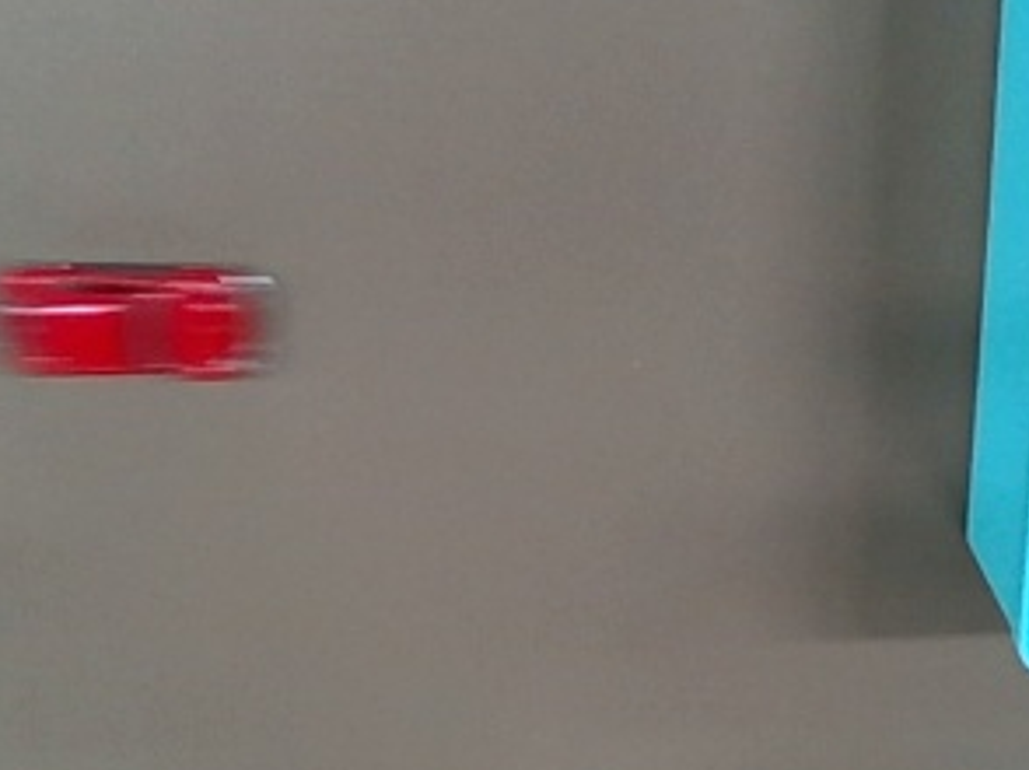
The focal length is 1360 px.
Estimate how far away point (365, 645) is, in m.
0.585
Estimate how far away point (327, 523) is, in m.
0.569
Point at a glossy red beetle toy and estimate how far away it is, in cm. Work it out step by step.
Location: (61, 320)
Opposite edges: (126, 371), (128, 262)
Size in the image = sqrt((128 - 126)^2 + (371 - 262)^2) = 109 px
True size ≈ 4.4 cm
Distance from the camera = focal length * true size / size in the image = 1360 * 4.4 / 109 = 54.9 cm
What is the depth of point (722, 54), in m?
0.519
